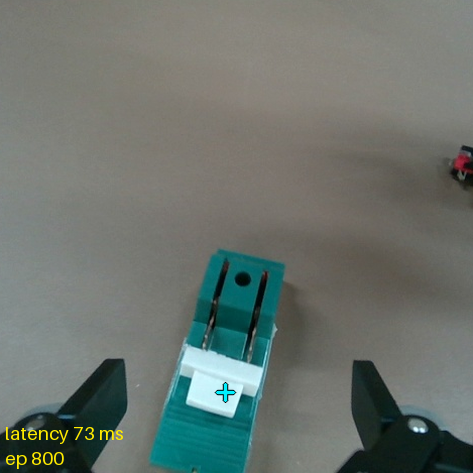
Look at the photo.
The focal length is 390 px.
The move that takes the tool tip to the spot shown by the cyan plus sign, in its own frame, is 1 centimetre left, 1 centimetre down and 1 centimetre forward.
